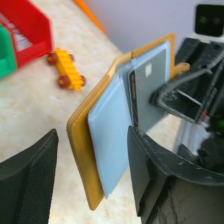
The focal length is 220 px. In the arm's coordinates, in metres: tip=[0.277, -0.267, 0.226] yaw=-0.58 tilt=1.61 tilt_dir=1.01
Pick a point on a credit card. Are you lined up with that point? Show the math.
Credit card: pixel (150, 82)
Where the gripper would land if lowered straight down: (96, 132)
Offset right in the image ≈ 0.052 m
Offset up in the image ≈ 0.069 m
Image right, in the arm's axes = (cos(yaw), sin(yaw)) = (cos(-0.58), sin(-0.58)) = (0.836, -0.548)
Image up, in the arm's axes = (-sin(yaw), cos(yaw)) = (0.548, 0.836)
Move = offset right × image right + offset up × image up = 0.052 × (0.836, -0.548) + 0.069 × (0.548, 0.836) = (0.081, 0.029) m
Goal = tip + move = (0.277, -0.267) + (0.081, 0.029) = (0.358, -0.238) m
Distance to move = √(0.081² + 0.029²) = 0.086 m
Lined up (within 0.02 m)? 0.086 ≥ 0.02, so no
